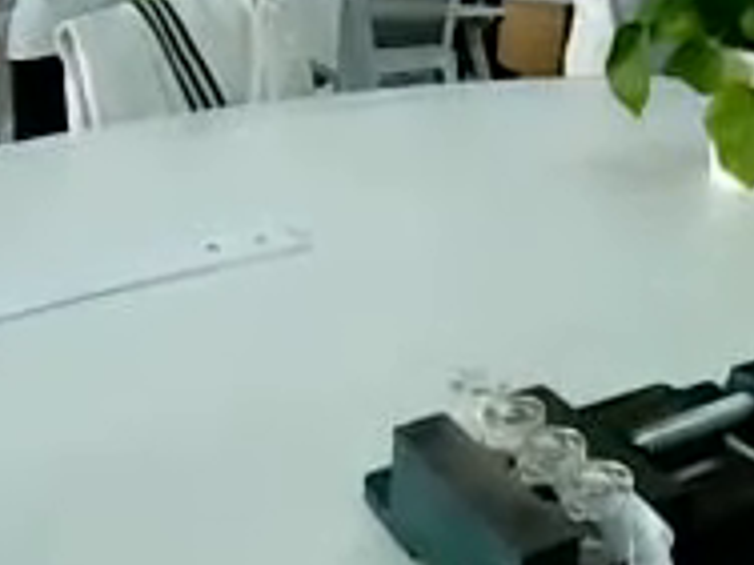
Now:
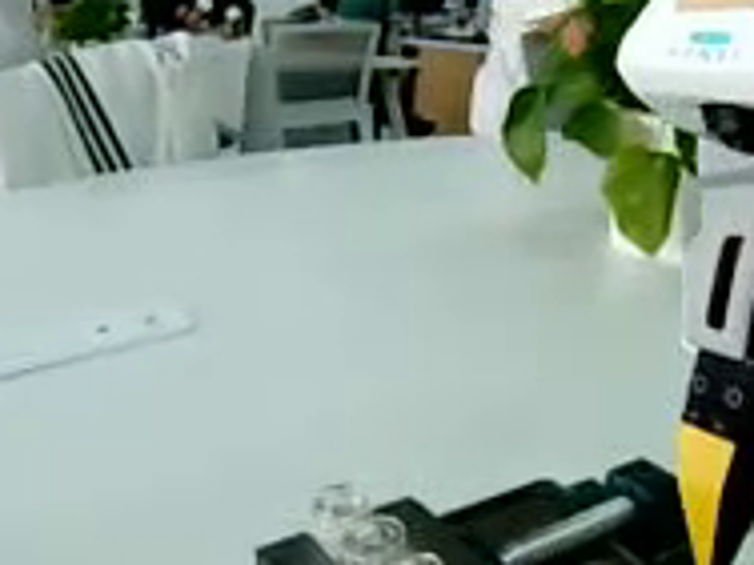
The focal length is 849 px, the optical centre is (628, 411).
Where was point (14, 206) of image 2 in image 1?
[109, 138]
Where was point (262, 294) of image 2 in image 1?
[370, 216]
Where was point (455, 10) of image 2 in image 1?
out of view
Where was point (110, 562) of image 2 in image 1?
[232, 452]
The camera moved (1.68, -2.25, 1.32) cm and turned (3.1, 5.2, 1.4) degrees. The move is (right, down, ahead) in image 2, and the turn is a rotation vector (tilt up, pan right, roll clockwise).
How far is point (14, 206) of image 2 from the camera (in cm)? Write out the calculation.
Same point in image 1: (109, 138)
Lens distortion: too large to triangulate
Depth by eye ≈ 78.4 cm
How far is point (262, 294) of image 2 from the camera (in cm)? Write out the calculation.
Same point in image 1: (370, 216)
Lens distortion: too large to triangulate
Depth by eye ≈ 57.6 cm
